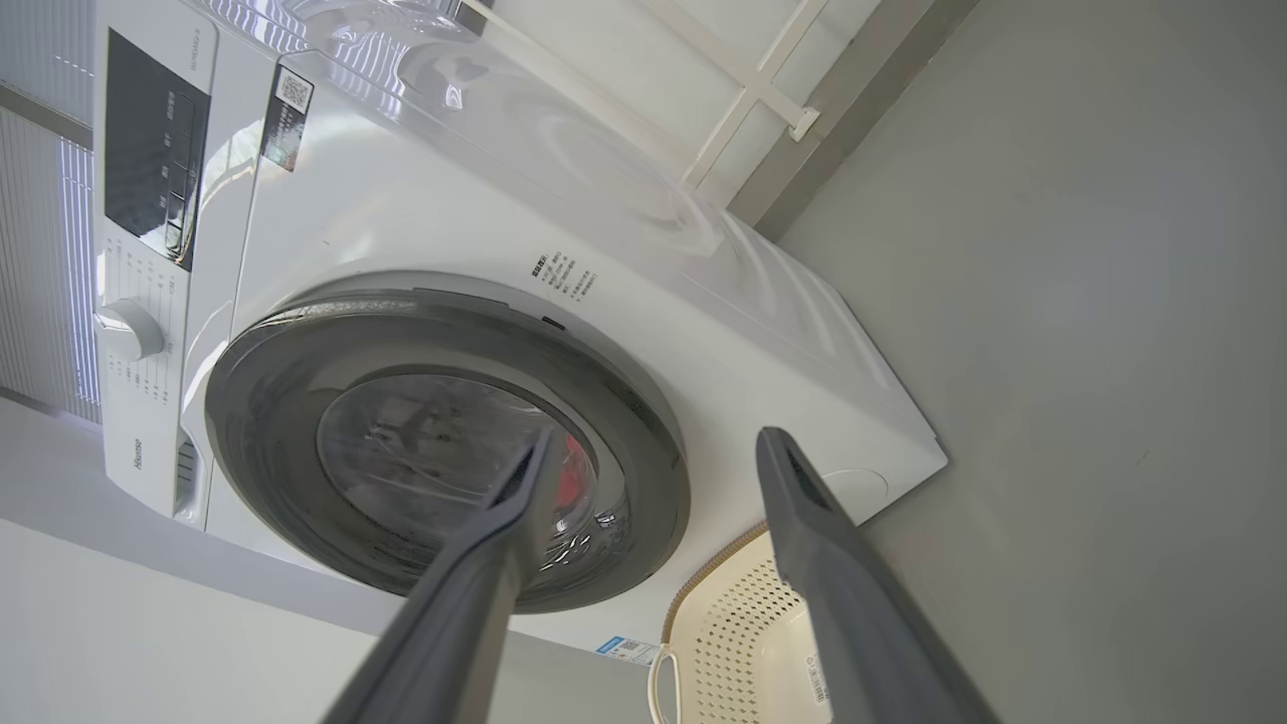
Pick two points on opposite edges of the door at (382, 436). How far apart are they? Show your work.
Real span ~ 44.6 cm
Edge pixels: (206, 410), (687, 483)
Apparent span = sqrt((687 - 206)**2 + (483 - 410)**2) = 487 px
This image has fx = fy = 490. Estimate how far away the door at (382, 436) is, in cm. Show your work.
Distance = focal length * real span / apparent span = 490 * 44.6 / 487 = 44.9 cm
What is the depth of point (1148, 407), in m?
0.42
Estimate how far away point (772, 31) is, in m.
1.13
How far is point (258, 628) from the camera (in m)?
1.57
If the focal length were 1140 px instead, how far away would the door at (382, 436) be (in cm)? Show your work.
Distance = focal length * real span / apparent span = 1140 * 44.6 / 487 = 104.4 cm
